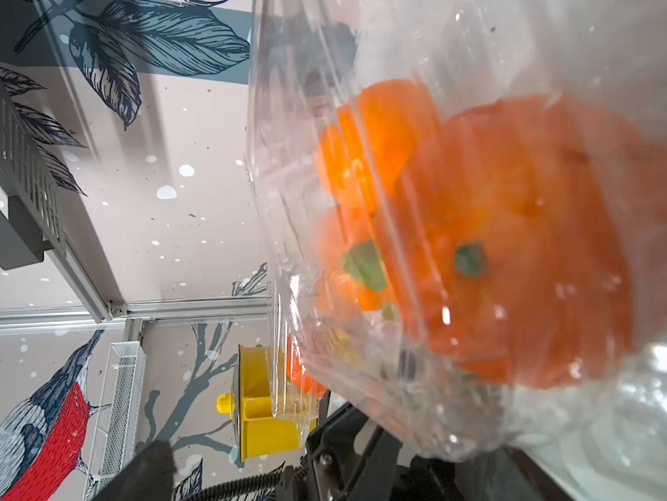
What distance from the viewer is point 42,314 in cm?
79.2

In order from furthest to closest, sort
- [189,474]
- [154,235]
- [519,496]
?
[189,474] > [154,235] > [519,496]

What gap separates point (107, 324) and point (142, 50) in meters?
0.607

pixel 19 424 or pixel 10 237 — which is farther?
pixel 19 424

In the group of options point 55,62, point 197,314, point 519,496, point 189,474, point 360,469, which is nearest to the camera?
point 519,496

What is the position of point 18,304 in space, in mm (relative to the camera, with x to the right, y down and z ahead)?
(-656, 104, 771)

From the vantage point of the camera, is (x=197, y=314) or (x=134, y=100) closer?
(x=134, y=100)

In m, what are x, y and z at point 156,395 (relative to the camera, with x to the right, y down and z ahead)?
(-0.376, 0.287, 0.792)

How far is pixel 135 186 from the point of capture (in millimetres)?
589

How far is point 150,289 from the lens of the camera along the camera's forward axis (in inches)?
32.27

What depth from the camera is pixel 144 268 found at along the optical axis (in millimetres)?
760

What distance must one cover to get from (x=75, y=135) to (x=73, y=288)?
31.1 cm

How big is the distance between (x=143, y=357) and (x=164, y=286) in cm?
14.2

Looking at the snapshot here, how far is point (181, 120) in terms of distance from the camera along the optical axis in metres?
0.506

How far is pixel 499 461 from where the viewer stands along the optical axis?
0.091 m

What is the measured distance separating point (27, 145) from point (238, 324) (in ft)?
1.873

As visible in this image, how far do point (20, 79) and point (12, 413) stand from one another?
616mm

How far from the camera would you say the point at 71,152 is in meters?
0.524

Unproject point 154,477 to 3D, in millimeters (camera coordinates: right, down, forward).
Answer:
(-41, 48, 85)

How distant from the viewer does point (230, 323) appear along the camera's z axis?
901 millimetres

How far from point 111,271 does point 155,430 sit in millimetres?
314

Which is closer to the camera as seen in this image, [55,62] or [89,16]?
[89,16]

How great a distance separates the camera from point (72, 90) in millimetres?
453
